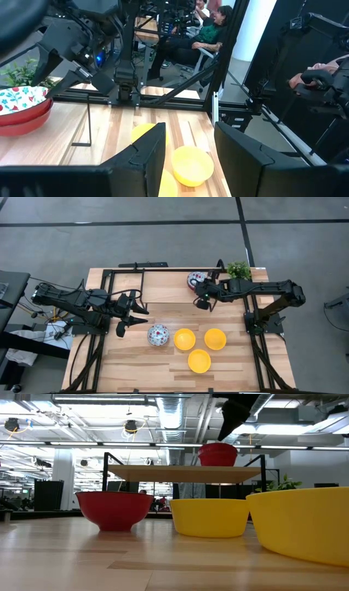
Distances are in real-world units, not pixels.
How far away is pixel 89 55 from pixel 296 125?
261.5 centimetres

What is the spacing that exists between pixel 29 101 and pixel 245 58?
403.7cm

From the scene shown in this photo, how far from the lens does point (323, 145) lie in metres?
1.931

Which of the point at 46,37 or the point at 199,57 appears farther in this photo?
the point at 199,57

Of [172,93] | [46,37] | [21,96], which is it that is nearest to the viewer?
[46,37]

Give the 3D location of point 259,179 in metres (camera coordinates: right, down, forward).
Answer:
(0.029, 0.028, 0.061)

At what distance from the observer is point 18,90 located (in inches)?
14.14

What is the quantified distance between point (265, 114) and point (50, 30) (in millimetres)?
2802

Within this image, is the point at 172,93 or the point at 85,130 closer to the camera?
the point at 85,130

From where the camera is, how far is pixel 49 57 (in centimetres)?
30.6

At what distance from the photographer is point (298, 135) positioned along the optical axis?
7.282 ft

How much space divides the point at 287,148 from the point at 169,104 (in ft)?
6.265

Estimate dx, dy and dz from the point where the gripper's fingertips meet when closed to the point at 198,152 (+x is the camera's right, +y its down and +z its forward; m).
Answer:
(0.058, 0.138, 0.424)

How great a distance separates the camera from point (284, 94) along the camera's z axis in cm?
243.4

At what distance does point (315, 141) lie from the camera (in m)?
2.014

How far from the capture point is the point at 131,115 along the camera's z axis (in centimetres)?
68.4

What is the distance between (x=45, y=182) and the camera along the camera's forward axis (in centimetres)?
3.6

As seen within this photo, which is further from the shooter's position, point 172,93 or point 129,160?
point 172,93

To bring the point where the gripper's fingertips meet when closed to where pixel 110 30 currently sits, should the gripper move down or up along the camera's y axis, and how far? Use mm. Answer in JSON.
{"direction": "up", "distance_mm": 148}

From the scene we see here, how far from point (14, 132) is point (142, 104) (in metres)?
0.458

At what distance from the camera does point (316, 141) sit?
2.008m

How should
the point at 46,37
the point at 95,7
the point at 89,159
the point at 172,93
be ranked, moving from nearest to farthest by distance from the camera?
1. the point at 95,7
2. the point at 46,37
3. the point at 89,159
4. the point at 172,93

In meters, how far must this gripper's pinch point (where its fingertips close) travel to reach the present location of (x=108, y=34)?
0.295

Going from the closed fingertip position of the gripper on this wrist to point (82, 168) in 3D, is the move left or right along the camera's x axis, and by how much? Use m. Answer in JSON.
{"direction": "left", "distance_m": 0.029}

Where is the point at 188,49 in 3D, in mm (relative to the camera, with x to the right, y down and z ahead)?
(151, -600, 2100)

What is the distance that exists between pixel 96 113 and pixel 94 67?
1.199 ft

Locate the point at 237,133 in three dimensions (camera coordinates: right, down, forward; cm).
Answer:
(3.1, 1.6, 8.8)
